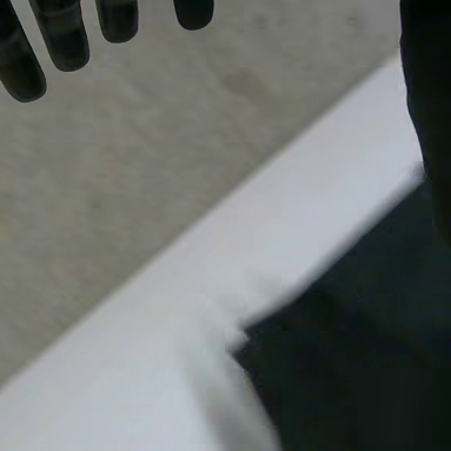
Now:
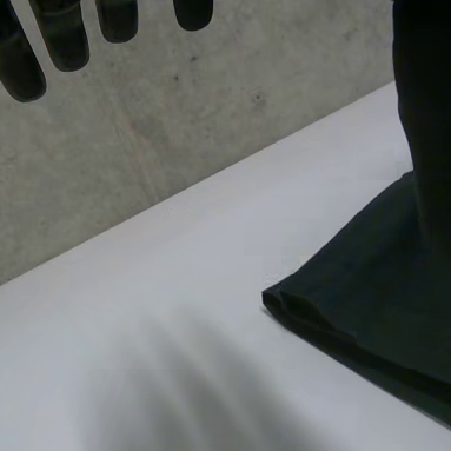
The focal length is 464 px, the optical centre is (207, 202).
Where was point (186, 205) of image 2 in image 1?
[304, 156]
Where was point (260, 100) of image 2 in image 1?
[357, 21]
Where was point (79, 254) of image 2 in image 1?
[201, 233]
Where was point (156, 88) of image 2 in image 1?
[241, 36]
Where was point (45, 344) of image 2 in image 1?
[202, 334]
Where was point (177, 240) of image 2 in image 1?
[312, 194]
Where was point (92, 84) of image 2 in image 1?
[173, 47]
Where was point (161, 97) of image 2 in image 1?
[249, 44]
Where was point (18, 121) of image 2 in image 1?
[107, 106]
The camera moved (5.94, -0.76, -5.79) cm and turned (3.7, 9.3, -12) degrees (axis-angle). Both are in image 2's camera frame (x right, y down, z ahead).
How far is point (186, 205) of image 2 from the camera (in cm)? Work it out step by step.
In image 1: (304, 156)
Lens distortion: small
With the camera's turn undone = (304, 156) rotated by (-3.7, -9.3, 12) degrees = (232, 199)
Shift in x = 232 - 186 = 46 px
Pixels from centre = 232 - 207 = 25 px
Depth = (focal length · move right - pixels from centre · move ahead) / shift = (464 · 5.94 - 25 · (-5.79)) / 46 = (2756.16 - (-144.75)) / 46 = 2900.91 / 46 = 63.1 cm
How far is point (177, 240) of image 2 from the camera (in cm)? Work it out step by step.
In image 1: (312, 194)
Lens distortion: small
With the camera's turn undone = (312, 194) rotated by (-3.7, -9.3, 12) degrees = (232, 237)
Shift in x = 232 - 177 = 55 px
Pixels from centre = 232 - 207 = 25 px
Depth = (focal length · move right - pixels from centre · move ahead) / shift = (464 · 5.94 - 25 · (-5.79)) / 55 = (2756.16 - (-144.75)) / 55 = 2900.91 / 55 = 52.7 cm
